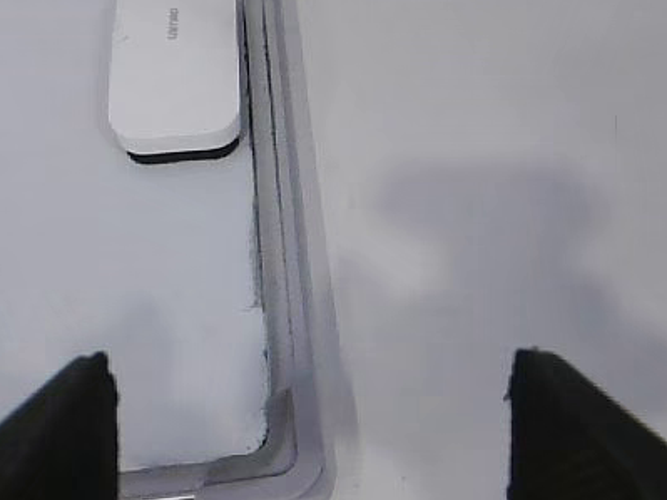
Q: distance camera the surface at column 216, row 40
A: In camera coordinates, the surface at column 216, row 40 has a depth of 16.0 in.
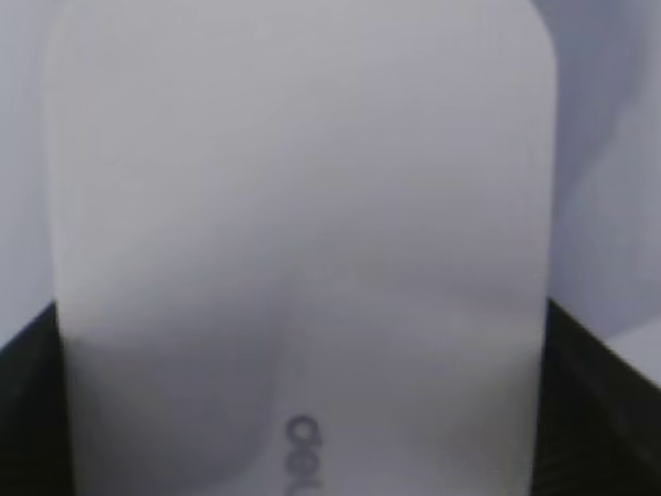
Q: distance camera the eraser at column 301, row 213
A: In camera coordinates, the eraser at column 301, row 213 has a depth of 3.8 in.
